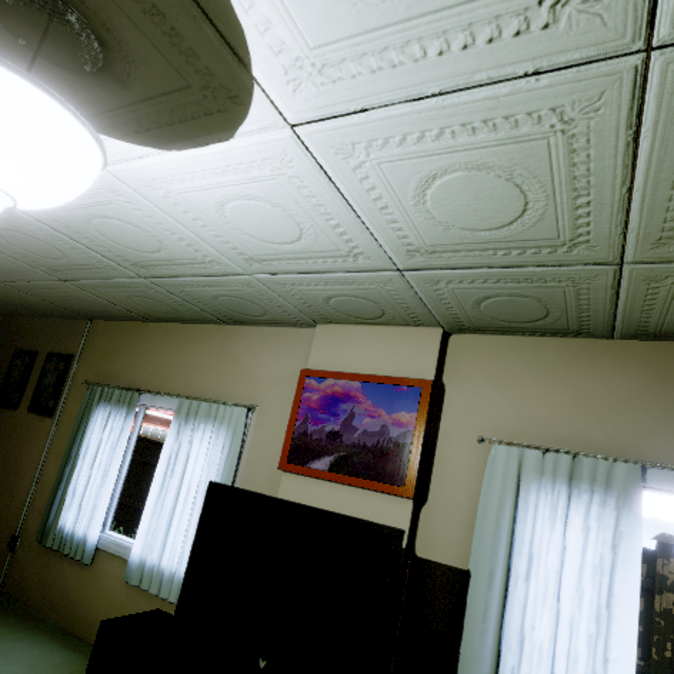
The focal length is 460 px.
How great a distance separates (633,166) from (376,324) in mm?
1996

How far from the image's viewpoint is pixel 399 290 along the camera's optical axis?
262 centimetres

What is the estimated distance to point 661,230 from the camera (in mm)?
1609

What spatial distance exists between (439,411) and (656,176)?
6.13 ft

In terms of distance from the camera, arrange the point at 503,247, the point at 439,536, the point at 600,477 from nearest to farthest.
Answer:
the point at 503,247 → the point at 600,477 → the point at 439,536

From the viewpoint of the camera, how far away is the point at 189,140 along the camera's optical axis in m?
1.77

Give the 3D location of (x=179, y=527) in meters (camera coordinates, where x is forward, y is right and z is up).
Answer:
(3.55, -1.23, -1.51)

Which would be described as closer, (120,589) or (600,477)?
(600,477)

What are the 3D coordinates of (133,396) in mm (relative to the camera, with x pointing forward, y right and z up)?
(4350, -1886, -576)

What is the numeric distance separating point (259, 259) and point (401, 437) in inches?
54.2

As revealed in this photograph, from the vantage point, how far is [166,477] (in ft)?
12.5

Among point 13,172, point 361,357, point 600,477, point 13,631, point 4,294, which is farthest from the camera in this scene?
point 4,294

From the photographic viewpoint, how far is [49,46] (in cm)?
148

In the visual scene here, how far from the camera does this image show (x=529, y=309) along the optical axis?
97.0 inches

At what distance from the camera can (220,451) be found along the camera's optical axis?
3636mm

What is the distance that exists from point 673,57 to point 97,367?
5.07 m

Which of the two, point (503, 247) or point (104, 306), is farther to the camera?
point (104, 306)

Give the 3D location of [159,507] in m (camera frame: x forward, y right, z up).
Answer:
(3.75, -1.46, -1.42)

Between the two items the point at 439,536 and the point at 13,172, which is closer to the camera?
the point at 13,172

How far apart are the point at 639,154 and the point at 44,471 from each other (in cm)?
543

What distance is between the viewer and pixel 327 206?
1.97m

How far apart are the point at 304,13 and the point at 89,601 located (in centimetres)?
449

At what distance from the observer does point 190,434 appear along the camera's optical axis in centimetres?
383
